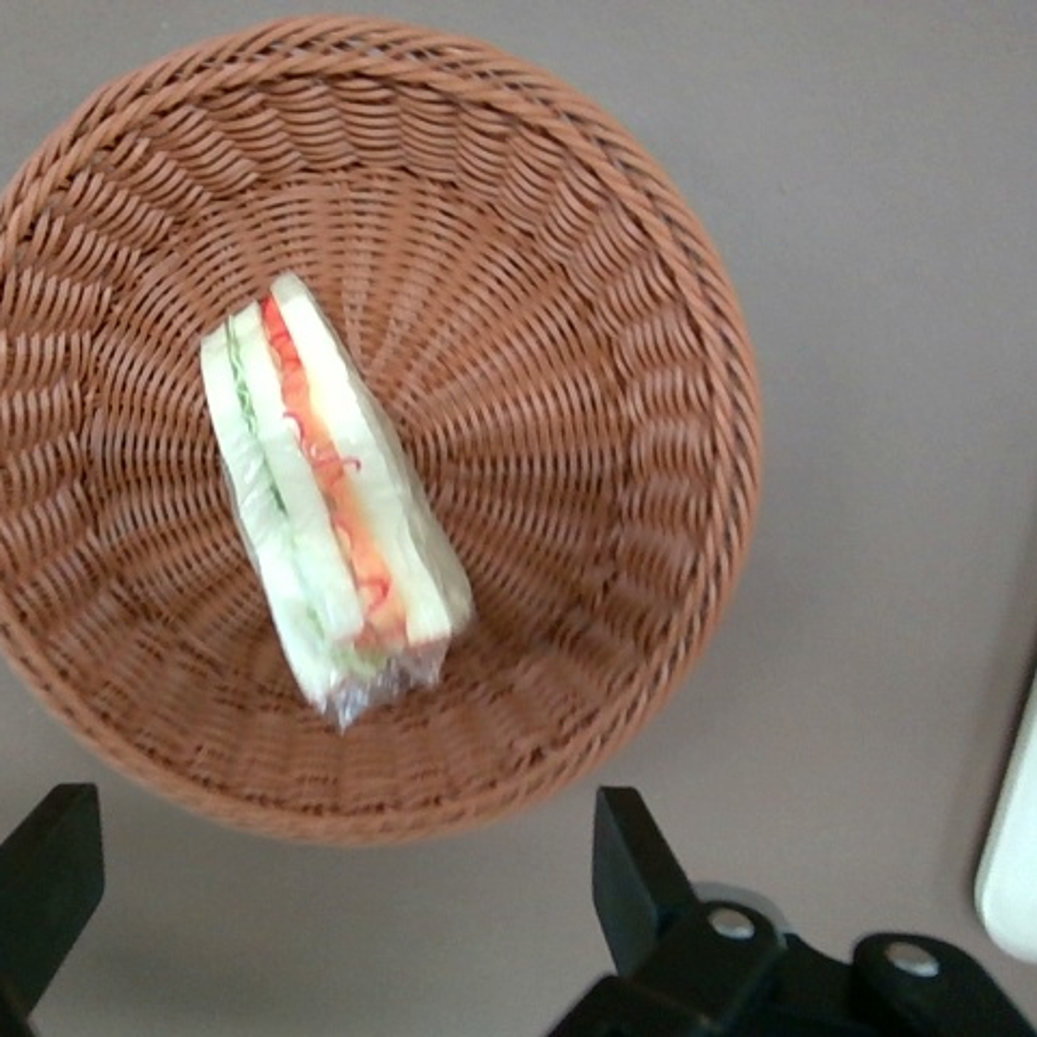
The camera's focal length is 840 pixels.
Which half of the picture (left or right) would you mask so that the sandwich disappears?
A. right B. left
B.
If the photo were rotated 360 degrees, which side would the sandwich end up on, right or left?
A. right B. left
B.
